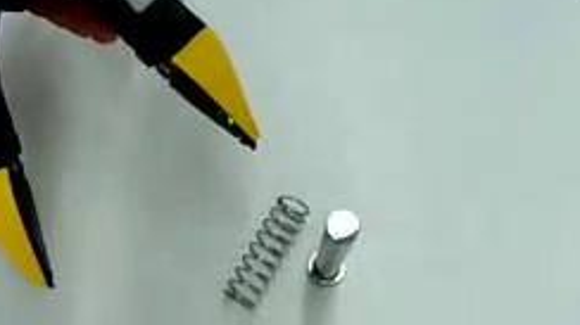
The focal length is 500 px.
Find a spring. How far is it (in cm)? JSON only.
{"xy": [250, 276], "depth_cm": 21.8}
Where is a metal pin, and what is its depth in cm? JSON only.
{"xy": [341, 228], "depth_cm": 16.9}
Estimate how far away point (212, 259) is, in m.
0.219
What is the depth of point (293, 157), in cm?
24.0
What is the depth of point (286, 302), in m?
0.217
